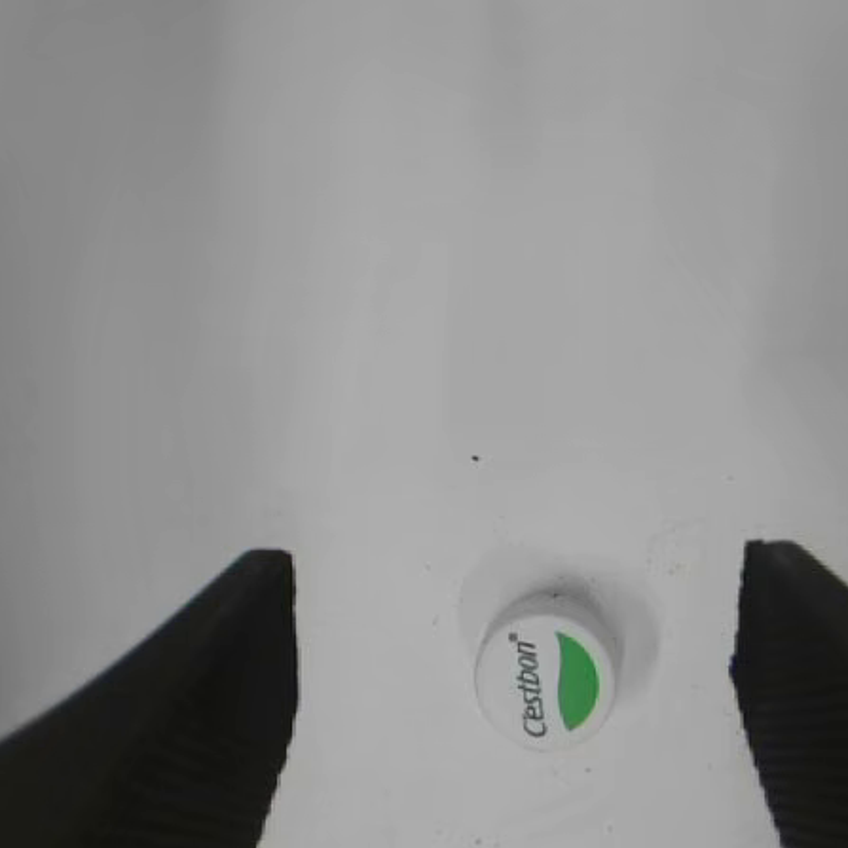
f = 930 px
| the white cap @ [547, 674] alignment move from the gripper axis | 0.7 cm to the right, 5.8 cm down |
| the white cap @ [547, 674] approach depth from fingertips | 5.9 cm |
